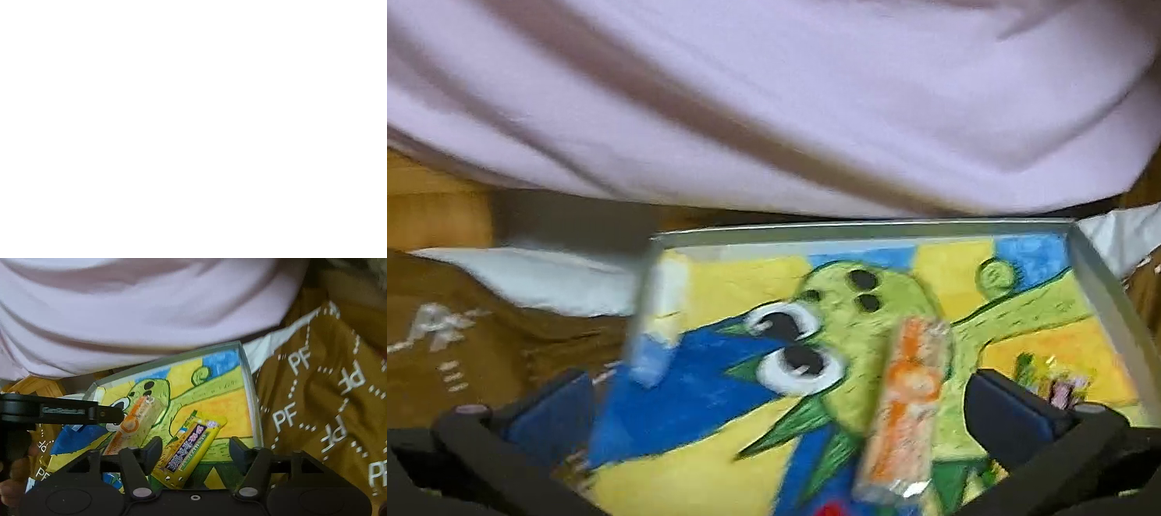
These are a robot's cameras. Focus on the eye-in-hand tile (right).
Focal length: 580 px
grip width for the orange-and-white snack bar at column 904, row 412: 0.036 m
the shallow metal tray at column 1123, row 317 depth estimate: 0.379 m
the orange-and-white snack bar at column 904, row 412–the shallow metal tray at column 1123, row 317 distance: 0.201 m
